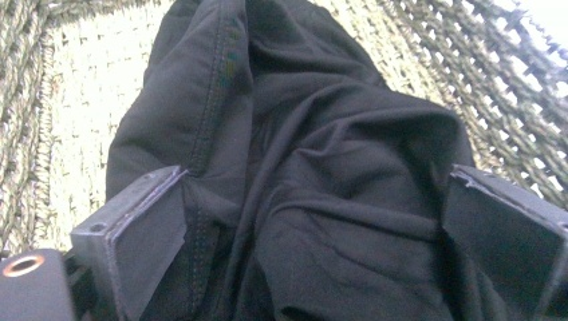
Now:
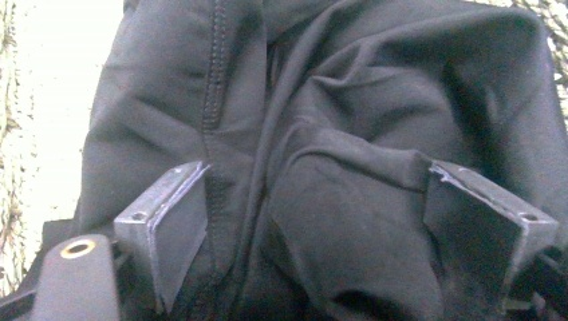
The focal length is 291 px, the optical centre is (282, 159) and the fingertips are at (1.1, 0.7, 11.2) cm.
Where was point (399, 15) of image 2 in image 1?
[365, 103]
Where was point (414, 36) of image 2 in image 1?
[376, 120]
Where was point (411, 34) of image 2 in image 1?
[374, 118]
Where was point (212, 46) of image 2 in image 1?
[204, 109]
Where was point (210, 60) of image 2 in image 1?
[201, 121]
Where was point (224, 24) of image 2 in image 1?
[216, 95]
